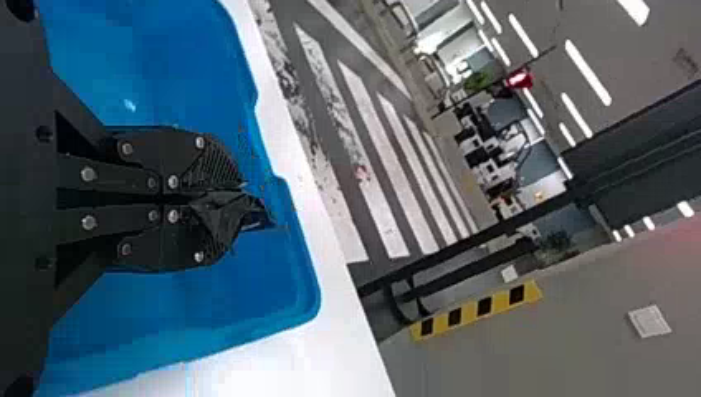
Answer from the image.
how far between point (462, 182) and point (381, 194)
(Unit: meters)
About 4.57 m.
What's the camera depth reading for point (462, 182), in meters?
Estimated at 7.09 m.
How far from the camera would you say point (405, 346) is, in meters?
Close to 2.11 m.
is point (376, 205) behind point (491, 341) depth-wise
Yep.
Estimate depth: point (381, 194). (Unit: meters)
Its depth is about 2.94 m.
Point (392, 220) is less than 5 m from camera, true?
Yep.
What's the camera's distance to point (523, 358), in meters?
Around 1.91 m.
